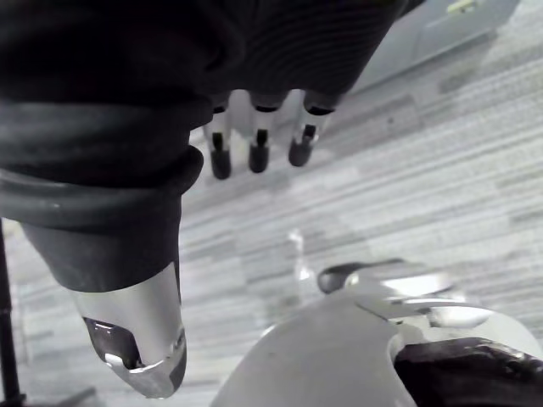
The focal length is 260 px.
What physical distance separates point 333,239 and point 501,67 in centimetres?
48.5

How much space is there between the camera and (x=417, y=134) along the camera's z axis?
0.547 meters

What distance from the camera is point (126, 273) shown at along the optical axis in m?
0.063

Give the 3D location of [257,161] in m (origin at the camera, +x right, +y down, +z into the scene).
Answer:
(-0.004, -0.034, 0.165)

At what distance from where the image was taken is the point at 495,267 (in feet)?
1.611

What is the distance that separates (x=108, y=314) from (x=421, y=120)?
2.138 feet

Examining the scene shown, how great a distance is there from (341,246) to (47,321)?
97.7 centimetres

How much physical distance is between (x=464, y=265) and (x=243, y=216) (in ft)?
1.644

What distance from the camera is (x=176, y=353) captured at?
0.281 ft

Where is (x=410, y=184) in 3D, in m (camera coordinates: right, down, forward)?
(0.314, -0.064, 0.547)

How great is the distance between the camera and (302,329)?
137 mm

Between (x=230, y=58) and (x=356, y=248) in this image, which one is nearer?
(x=230, y=58)

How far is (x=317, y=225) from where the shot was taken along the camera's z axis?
610 millimetres

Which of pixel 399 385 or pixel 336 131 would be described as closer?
pixel 399 385

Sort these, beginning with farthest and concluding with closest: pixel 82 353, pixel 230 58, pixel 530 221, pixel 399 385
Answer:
pixel 82 353, pixel 530 221, pixel 399 385, pixel 230 58

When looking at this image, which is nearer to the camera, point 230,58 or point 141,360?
point 230,58

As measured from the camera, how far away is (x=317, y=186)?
616mm

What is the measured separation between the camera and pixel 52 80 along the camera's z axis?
0.036 metres

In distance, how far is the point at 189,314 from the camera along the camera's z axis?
29.02 inches

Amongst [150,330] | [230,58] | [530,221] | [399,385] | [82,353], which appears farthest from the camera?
[82,353]

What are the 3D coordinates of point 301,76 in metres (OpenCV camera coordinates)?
(0.010, -0.035, 0.065)

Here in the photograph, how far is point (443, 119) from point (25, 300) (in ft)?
4.409

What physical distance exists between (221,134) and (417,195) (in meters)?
0.512
